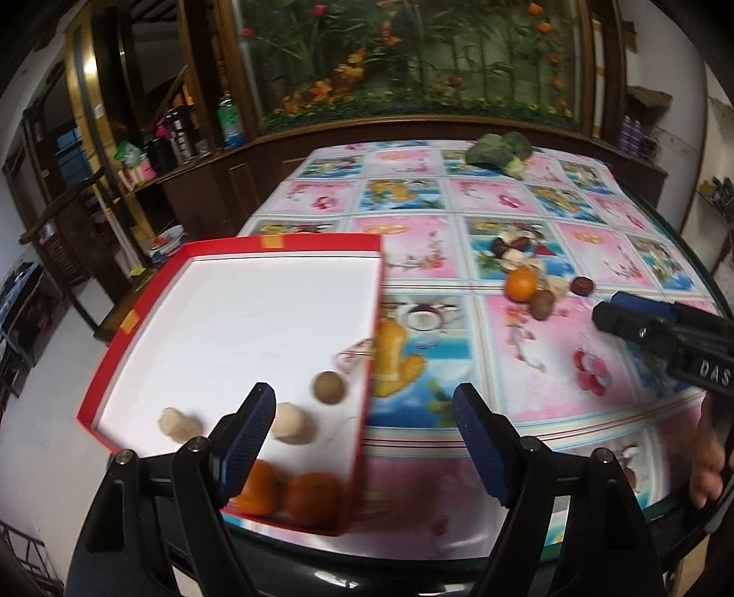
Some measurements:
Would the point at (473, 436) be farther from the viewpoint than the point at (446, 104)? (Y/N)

N

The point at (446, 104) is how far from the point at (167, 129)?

64.1 inches

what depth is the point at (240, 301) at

10.5 inches

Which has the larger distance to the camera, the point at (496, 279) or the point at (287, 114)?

The point at (287, 114)

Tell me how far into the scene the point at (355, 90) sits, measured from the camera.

41.3 inches

